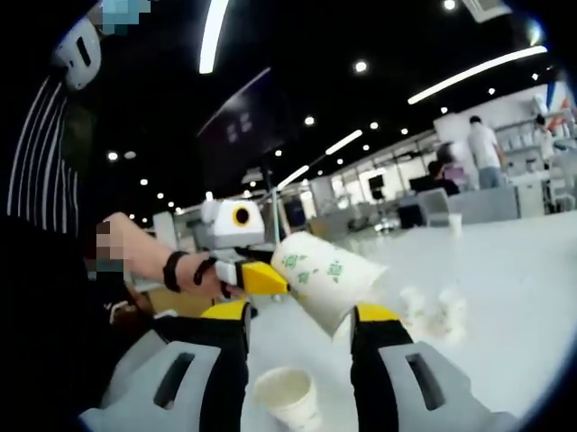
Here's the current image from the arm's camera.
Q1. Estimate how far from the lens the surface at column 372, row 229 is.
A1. Somewhere near 5.420 m.

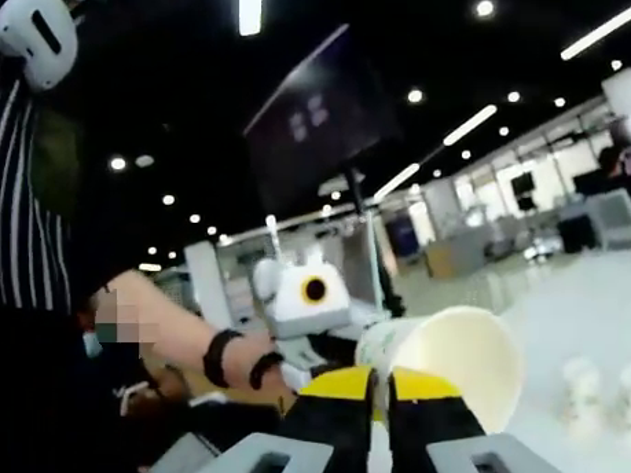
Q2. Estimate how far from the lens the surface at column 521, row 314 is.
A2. Somewhere near 0.633 m.

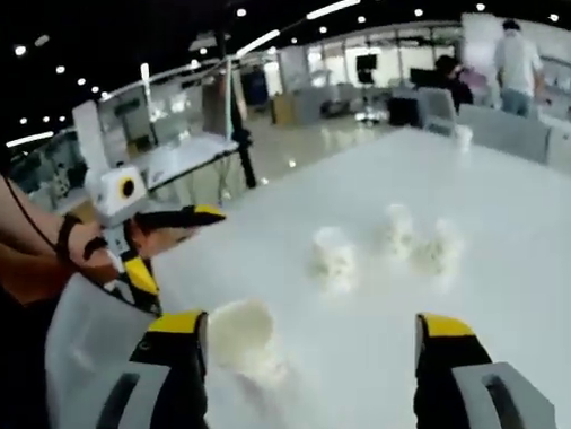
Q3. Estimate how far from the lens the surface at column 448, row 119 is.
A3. Somewhere near 1.704 m.

